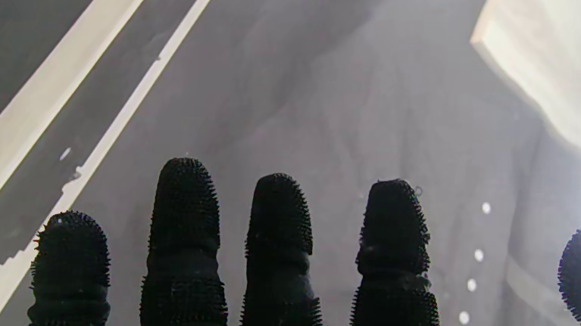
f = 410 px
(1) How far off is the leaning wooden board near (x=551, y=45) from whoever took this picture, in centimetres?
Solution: 94.9 centimetres
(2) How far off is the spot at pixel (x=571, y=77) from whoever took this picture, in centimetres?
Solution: 97.8 centimetres
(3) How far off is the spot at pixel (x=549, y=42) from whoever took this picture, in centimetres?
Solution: 94.6 centimetres
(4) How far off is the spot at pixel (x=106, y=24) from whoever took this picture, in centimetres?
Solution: 45.8 centimetres
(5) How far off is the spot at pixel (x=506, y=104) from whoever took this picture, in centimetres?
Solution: 82.8 centimetres
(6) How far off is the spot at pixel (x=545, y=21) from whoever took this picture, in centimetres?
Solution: 94.9 centimetres
